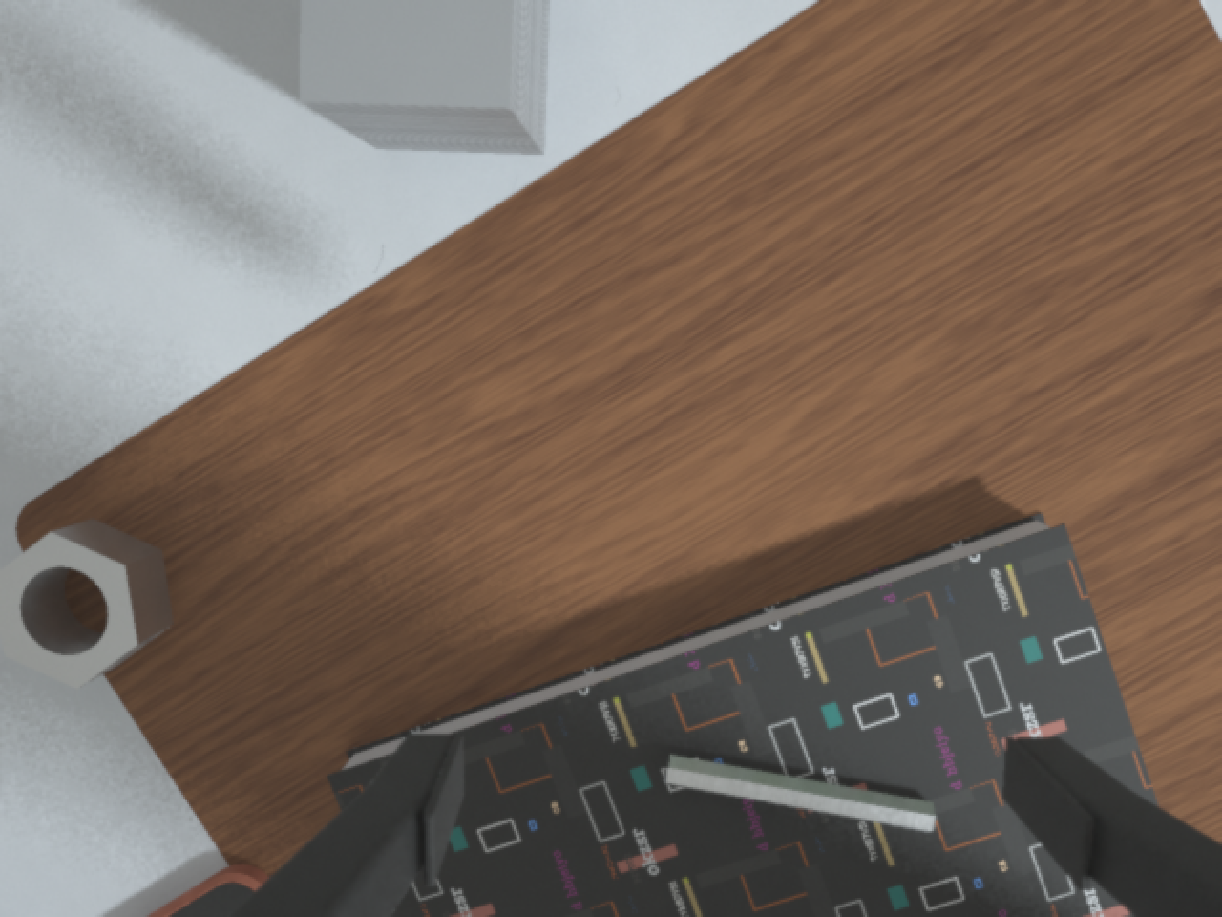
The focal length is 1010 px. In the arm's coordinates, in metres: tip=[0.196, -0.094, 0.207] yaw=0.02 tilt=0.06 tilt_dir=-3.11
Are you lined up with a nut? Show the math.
Nut: at (48, 614)
Spot straight below the gripper: (706, 564)
Offset right in the picture ≈ -0.188 m
Offset up in the picture ≈ -0.016 m
Picture right, in the arm's axes = (cos(yaw), sin(yaw)) = (cos(0.02), sin(0.02)) = (1.000, 0.020)
Picture up, in the arm's axes = (-sin(yaw), cos(yaw)) = (-0.020, 1.000)
Move = offset right * picture right + offset up * picture up = -0.188 * (1.000, 0.020) + (-0.016) * (-0.020, 1.000) = (-0.188, -0.020) m
Goal = tip + move = (0.196, -0.094) + (-0.188, -0.020) = (0.008, -0.114) m
Length of the move = sqrt((-0.188)^2 + (-0.020)^2) = 0.189 m
Lined up (within 0.02 m)? 0.189 >= 0.02, so no
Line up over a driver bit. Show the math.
Driver bit: at (800, 793)
Spot straight below the gripper: (706, 564)
Offset right in the picture ≈ 0.025 m
Offset up in the picture ≈ -0.055 m
Picture right, in the arm's axes = (cos(yaw), sin(yaw)) = (cos(0.02), sin(0.02)) = (1.000, 0.020)
Picture up, in the arm's axes = (-sin(yaw), cos(yaw)) = (-0.020, 1.000)
Move = offset right * picture right + offset up * picture up = 0.025 * (1.000, 0.020) + (-0.055) * (-0.020, 1.000) = (0.026, -0.054) m
Goal = tip + move = (0.196, -0.094) + (0.026, -0.054) = (0.222, -0.148) m
Length of the move = sqrt(0.026^2 + (-0.054)^2) = 0.060 m
Lined up to begin with (within 0.02 m)? 0.060 >= 0.02, so no
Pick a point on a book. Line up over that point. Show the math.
Book: at (802, 707)
Spot straight below the gripper: (706, 564)
Offset right in the picture ≈ 0.025 m
Offset up in the picture ≈ -0.035 m
Picture right, in the arm's axes = (cos(yaw), sin(yaw)) = (cos(0.02), sin(0.02)) = (1.000, 0.020)
Picture up, in the arm's axes = (-sin(yaw), cos(yaw)) = (-0.020, 1.000)
Move = offset right * picture right + offset up * picture up = 0.025 * (1.000, 0.020) + (-0.035) * (-0.020, 1.000) = (0.026, -0.035) m
Goal = tip + move = (0.196, -0.094) + (0.026, -0.035) = (0.222, -0.129) m
Length of the move = sqrt(0.026^2 + (-0.035)^2) = 0.044 m
Lined up to begin with (within 0.02 m)? 0.044 >= 0.02, so no
